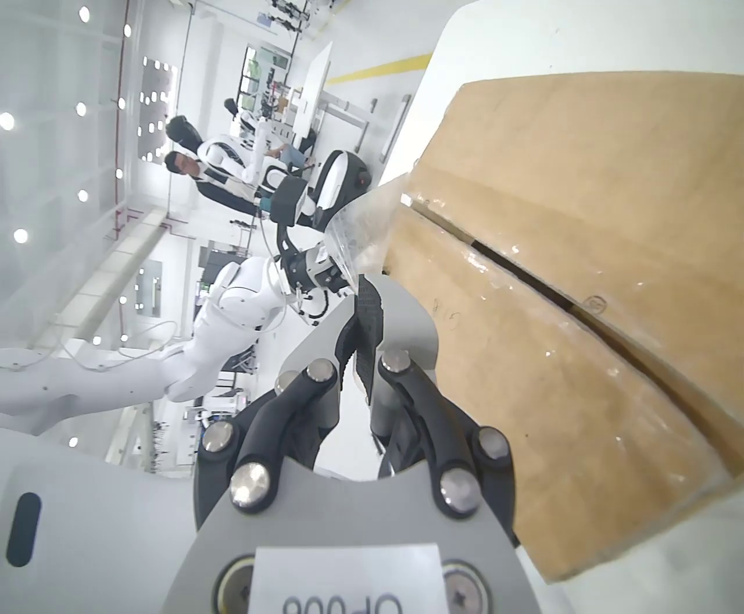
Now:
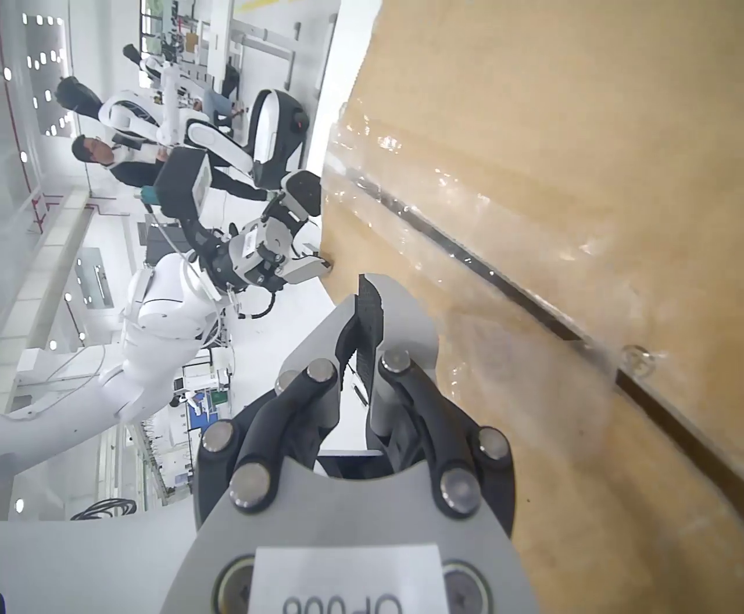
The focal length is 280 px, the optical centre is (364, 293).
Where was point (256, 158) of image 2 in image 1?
[319, 204]
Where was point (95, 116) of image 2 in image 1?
[194, 151]
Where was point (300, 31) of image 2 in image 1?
[375, 106]
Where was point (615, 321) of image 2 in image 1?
[588, 283]
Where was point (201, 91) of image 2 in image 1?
[281, 145]
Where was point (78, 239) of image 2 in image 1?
[146, 251]
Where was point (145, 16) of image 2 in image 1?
[245, 77]
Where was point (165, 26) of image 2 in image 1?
[260, 88]
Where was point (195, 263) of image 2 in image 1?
[277, 262]
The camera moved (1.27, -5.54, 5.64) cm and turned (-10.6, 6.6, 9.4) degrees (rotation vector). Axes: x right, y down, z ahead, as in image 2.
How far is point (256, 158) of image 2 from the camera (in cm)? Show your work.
In image 1: (319, 204)
Lens distortion: small
Without the rotation = (319, 204) rotated by (10.6, -6.6, -9.4) degrees = (260, 152)
Disparity in y = 152 - 158 = -6 px, too small to triangulate
Depth by eye ≈ 192.6 cm
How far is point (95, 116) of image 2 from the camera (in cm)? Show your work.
In image 1: (194, 151)
Lens distortion: too large to triangulate
Depth by eye ≈ 149.7 cm
